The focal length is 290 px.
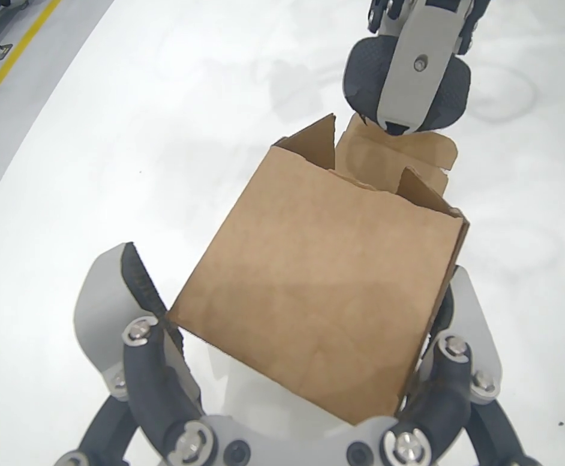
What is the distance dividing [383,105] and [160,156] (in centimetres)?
17.6

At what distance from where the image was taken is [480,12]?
4.11 inches

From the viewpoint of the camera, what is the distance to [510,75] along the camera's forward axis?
0.225m

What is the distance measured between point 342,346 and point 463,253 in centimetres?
13.0

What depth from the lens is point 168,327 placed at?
96 mm

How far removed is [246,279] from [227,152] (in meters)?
0.153

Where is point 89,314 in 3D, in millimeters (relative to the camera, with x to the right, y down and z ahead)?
(-57, 24, 84)

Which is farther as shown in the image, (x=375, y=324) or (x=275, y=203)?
(x=275, y=203)

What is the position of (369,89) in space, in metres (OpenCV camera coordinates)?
(0.040, -0.066, 0.132)

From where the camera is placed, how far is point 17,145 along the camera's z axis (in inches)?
48.56

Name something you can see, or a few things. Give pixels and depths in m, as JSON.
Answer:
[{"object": "carton", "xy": [319, 268], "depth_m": 0.095}]

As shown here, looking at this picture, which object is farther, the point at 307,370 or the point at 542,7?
the point at 542,7

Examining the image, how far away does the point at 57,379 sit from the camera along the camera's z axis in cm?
17.0

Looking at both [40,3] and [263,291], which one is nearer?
[263,291]

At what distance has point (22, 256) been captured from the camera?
212mm

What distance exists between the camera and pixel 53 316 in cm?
18.8

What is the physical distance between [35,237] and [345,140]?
0.787ft

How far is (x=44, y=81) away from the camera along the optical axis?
4.547 ft
